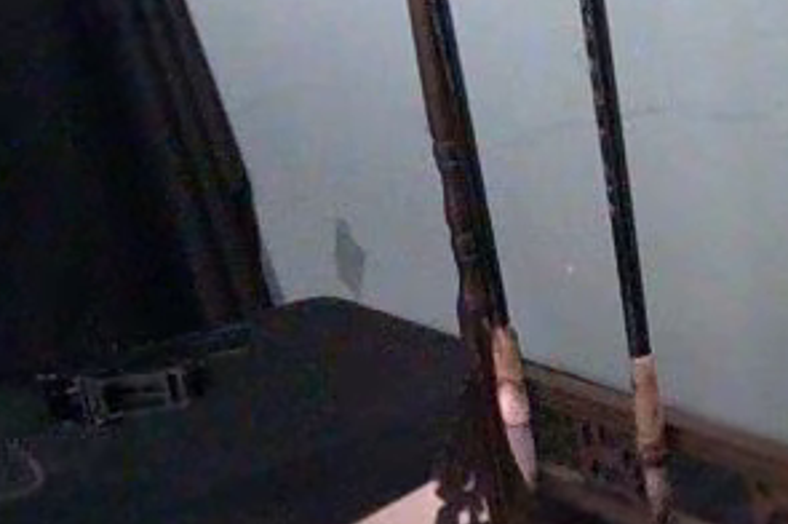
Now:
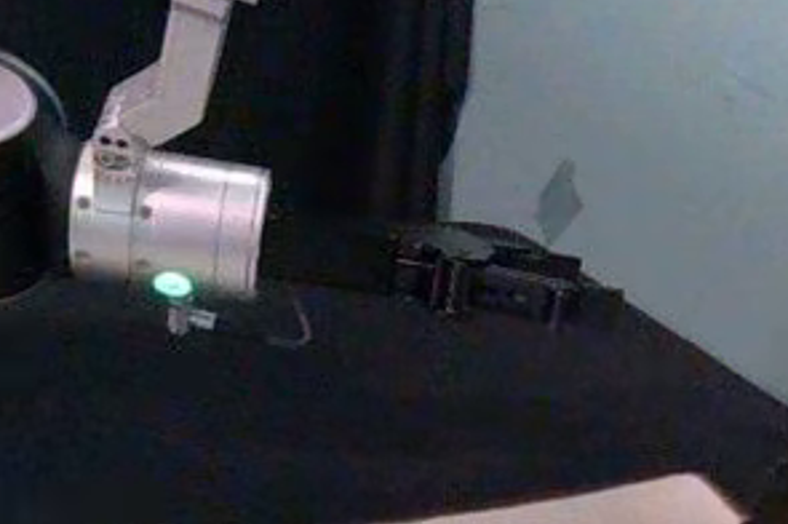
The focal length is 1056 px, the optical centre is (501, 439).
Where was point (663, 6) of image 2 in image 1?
[345, 56]
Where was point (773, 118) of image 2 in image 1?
hidden
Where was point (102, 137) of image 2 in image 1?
out of view
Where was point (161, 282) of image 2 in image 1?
out of view
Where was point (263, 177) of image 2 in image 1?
out of view
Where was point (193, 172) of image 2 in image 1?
out of view
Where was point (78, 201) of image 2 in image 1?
out of view
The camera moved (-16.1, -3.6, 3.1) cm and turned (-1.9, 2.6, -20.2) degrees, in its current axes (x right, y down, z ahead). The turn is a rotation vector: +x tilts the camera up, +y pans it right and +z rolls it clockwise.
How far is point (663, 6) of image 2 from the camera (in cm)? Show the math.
Match in image 1: (345, 56)
Lens distortion: small
Corrected for the turn = (345, 56) rotated by (1.9, -2.6, 20.2) degrees = (445, -25)
Parallax in x = 445 - 663 = -218 px
Pixels from centre = 445 - 501 = -56 px
Depth = (focal length · move right - pixels from centre · move ahead) / parallax = (1056 · (-16.1) - (-56) · 3.1) / (-218) = (-17001.6 - (-173.6)) / (-218) = -16828 / (-218) = 77.2 cm
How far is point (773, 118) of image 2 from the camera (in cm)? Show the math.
Match in image 1: hidden, so can't triangulate
Estimated depth ≈ 68.7 cm
